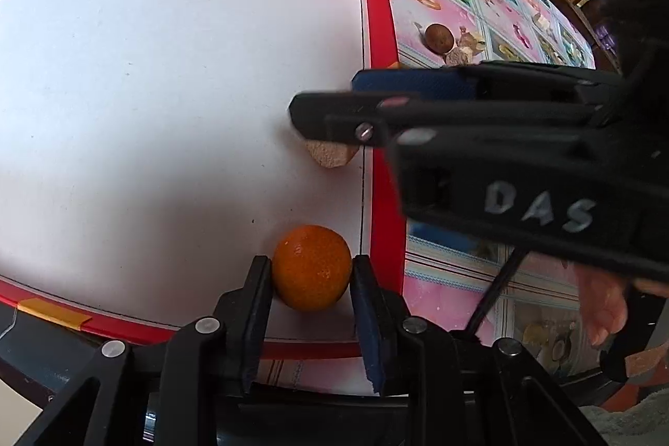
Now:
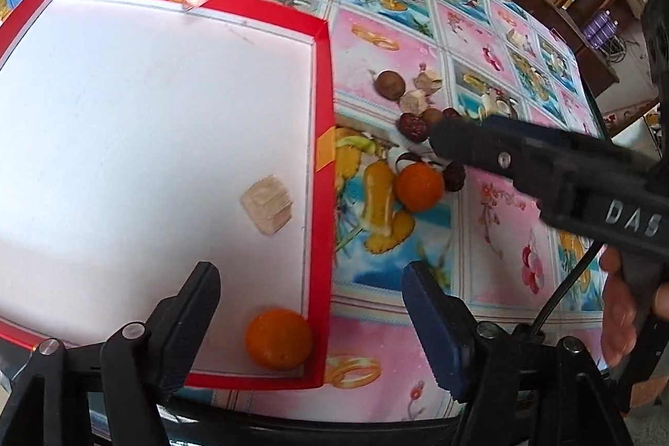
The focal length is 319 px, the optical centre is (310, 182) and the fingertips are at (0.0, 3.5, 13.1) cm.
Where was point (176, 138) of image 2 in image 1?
[218, 56]
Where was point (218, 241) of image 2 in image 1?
[265, 171]
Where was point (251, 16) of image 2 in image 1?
out of view
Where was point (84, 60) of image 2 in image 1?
out of view
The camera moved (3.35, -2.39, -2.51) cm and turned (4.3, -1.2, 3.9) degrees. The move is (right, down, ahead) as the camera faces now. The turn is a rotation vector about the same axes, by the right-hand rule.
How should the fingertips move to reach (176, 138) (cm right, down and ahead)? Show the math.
Same point in image 1: (218, 56)
Lens distortion: too large to triangulate
Depth ≈ 18.0 cm
Right of the camera ≈ -8.1 cm
Down from the camera ≈ -2.7 cm
Offset = (right, down, depth) - fingertips = (-8.1, -2.7, 18.0) - (0.0, 3.5, 13.1) = (-8.1, -6.2, 4.9) cm
Between the fingers? no
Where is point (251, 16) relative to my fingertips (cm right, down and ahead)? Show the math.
Same point in image 1: out of view, so can't triangulate
Depth ≈ 23.5 cm
Right of the camera ≈ -4.8 cm
Down from the camera ≈ -13.7 cm
Offset = (right, down, depth) - fingertips = (-4.8, -13.7, 23.5) - (0.0, 3.5, 13.1) = (-4.8, -17.2, 10.4) cm
Between the fingers? no
